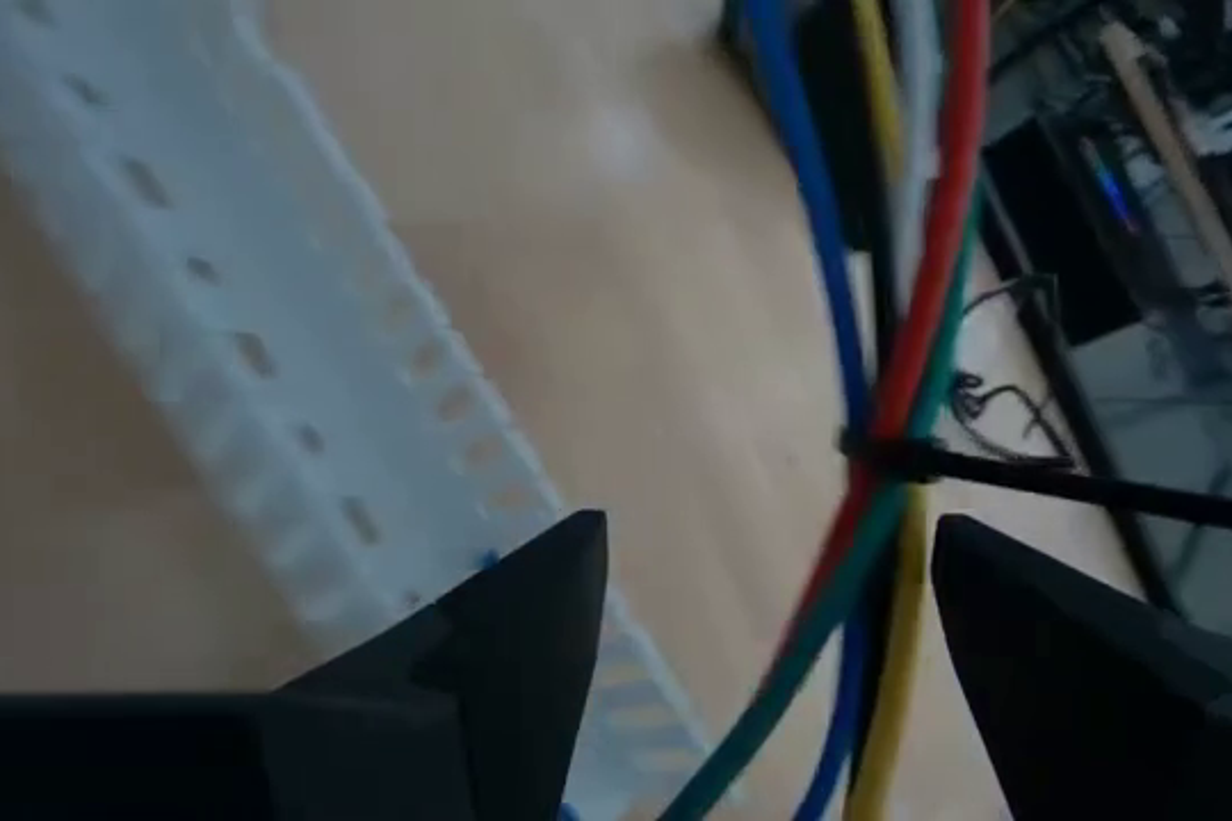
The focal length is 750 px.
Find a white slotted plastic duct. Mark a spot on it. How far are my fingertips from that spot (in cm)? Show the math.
Where the fingertips would meet: at (785, 536), depth ≈ 10.9 cm
White slotted plastic duct: at (208, 208), depth ≈ 18.9 cm
Ahead = object depth - fingertip depth = 18.9 - 10.9 = 8.0 cm
Right of the fingertips ≈ -14.0 cm
Down from the fingertips ≈ -7.0 cm
Straight-line distance = √(ahead² + right² + down²) = √(8.0² + (-14.0)² + (-7.0)²) = 17.6 cm
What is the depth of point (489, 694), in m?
0.064
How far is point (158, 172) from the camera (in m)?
0.184
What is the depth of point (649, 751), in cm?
22.3
